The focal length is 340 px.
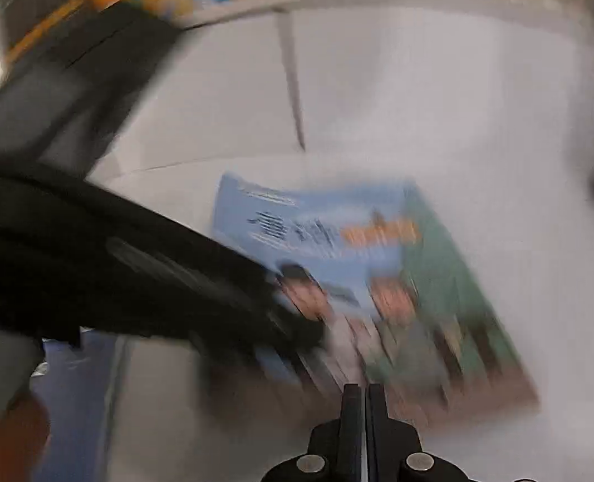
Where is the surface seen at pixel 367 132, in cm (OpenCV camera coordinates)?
(7.4, -12.3, 36.5)

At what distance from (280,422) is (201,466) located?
4.6cm

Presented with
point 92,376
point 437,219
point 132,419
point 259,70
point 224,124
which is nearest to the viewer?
point 132,419

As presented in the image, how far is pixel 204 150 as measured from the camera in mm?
414

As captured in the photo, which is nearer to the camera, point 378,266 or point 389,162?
point 378,266

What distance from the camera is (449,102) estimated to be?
0.317 meters

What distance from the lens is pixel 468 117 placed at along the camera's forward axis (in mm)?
321

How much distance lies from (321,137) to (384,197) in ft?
0.506

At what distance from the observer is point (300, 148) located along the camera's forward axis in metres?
0.364

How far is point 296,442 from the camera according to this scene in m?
0.135

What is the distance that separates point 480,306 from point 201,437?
16.5 centimetres

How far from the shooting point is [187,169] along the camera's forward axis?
38.1cm

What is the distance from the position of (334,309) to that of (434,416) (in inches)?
3.12

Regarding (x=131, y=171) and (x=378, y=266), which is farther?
(x=131, y=171)

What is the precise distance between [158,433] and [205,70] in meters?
0.359

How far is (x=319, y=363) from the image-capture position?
0.163m

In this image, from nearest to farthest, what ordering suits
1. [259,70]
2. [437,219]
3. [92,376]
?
[92,376] → [437,219] → [259,70]

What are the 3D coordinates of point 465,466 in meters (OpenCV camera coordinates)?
(0.070, 0.095, 0.111)

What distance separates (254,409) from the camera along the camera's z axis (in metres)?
0.152

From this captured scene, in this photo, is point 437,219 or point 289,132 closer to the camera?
point 437,219

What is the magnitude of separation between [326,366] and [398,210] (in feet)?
0.420

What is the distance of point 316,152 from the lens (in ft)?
1.139

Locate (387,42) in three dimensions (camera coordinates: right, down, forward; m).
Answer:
(0.078, -0.203, 0.295)
